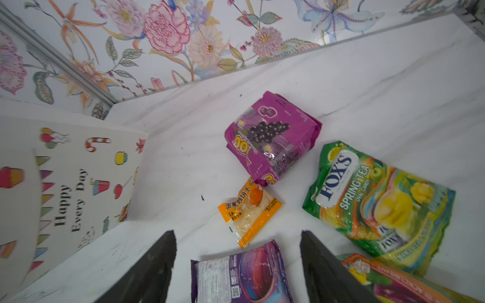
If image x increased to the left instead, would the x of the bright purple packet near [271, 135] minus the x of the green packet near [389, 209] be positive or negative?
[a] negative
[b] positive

b

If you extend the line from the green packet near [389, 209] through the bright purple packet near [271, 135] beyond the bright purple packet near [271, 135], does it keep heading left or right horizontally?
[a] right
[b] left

b

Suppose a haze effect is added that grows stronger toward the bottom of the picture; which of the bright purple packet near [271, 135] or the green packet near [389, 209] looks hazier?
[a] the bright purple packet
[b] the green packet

b

